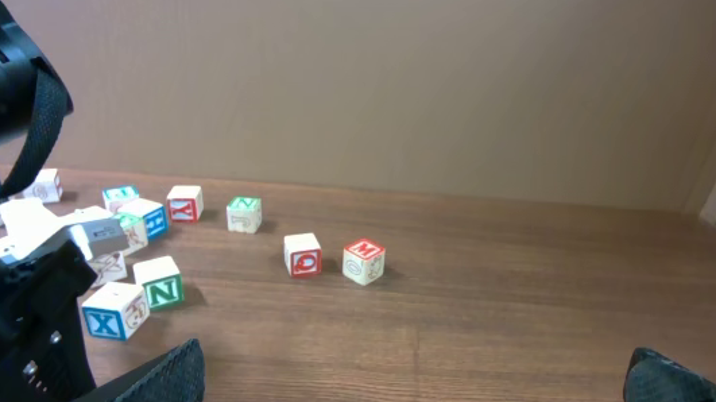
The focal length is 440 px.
Prompt: What's the distance between the gripper's fingertips and the pale cube at (115, 308)?
Response: about 31.5 centimetres

